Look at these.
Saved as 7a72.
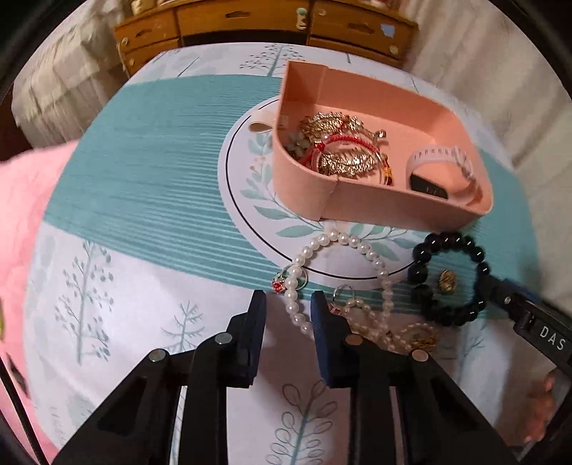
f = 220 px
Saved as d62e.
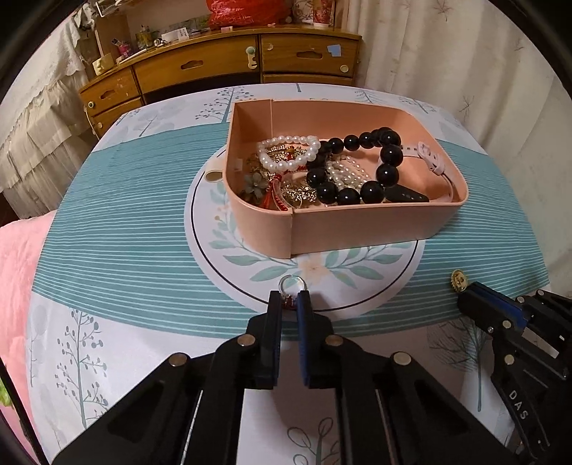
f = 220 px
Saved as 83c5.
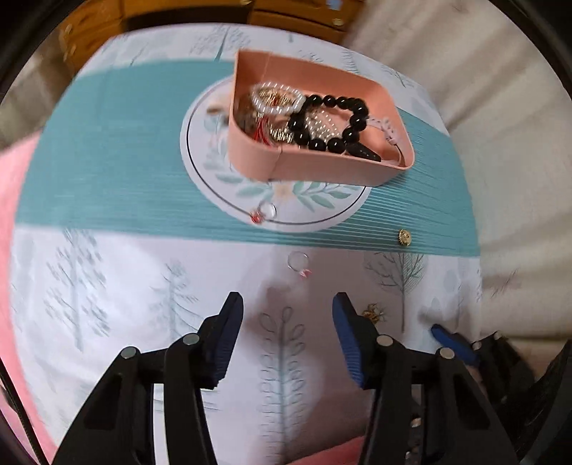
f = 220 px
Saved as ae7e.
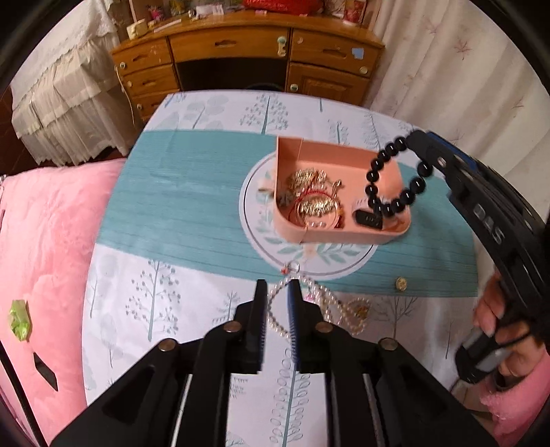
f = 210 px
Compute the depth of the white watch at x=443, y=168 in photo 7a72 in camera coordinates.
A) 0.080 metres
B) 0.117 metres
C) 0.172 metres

C)

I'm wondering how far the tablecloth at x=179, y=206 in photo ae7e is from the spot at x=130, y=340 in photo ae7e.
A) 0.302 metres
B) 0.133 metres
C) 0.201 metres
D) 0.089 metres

C)

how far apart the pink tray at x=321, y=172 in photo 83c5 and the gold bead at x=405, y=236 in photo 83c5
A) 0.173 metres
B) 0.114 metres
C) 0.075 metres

B)

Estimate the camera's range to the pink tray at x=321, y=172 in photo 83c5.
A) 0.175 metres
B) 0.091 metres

A)

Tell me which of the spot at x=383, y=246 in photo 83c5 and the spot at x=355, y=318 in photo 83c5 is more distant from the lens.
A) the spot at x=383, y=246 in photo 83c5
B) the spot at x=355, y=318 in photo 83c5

A)

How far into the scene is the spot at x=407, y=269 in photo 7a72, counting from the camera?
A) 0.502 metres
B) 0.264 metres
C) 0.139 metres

C)

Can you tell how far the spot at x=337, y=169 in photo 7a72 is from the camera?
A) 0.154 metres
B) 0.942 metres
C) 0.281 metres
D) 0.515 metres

A)

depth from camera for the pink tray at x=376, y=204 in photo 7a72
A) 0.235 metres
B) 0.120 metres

B)

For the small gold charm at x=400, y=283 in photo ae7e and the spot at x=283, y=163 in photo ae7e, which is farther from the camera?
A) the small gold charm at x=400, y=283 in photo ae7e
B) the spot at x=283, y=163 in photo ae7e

B)

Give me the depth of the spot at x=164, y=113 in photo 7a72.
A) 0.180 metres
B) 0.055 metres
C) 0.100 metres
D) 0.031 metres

A)

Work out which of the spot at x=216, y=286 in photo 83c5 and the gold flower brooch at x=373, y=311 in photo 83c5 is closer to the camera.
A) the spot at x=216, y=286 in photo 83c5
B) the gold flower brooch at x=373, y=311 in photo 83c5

A)

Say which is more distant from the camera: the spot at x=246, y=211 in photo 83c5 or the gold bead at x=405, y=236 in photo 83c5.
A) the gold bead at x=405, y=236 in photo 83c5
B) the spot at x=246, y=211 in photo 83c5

A)

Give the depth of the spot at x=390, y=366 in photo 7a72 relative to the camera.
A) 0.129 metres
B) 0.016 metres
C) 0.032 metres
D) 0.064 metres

D)

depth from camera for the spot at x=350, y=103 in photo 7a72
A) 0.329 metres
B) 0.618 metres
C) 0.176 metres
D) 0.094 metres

C)

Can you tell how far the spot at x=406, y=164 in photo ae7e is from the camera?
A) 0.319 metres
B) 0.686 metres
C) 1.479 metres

A)

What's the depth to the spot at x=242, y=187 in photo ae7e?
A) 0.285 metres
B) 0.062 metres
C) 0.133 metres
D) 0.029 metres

A)

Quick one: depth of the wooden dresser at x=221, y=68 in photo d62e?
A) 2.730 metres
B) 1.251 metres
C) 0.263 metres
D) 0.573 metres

D)

